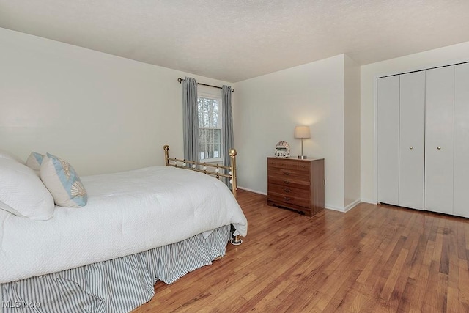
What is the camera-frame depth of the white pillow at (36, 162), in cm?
191.2
